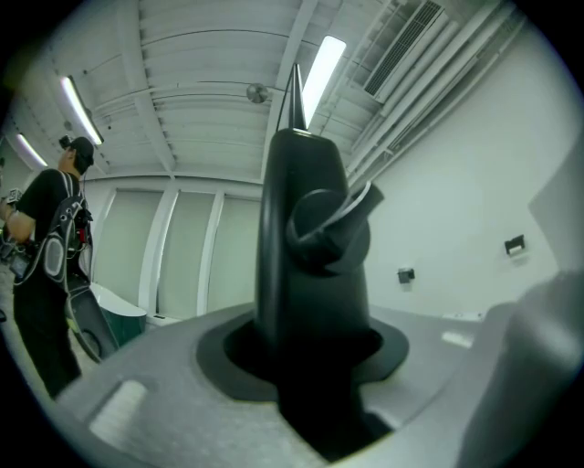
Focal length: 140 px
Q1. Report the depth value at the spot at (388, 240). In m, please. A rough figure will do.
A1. Approximately 1.51 meters.

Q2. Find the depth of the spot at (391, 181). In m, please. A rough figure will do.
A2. About 1.50 meters from the camera.

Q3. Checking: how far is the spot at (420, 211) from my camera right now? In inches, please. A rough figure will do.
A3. Its depth is about 45 inches.

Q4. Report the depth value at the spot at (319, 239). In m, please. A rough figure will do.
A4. It's 0.06 meters away.

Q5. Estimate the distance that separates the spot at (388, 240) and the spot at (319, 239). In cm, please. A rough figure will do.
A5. Somewhere around 182 centimeters.

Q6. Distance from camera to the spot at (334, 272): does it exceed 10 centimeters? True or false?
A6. false

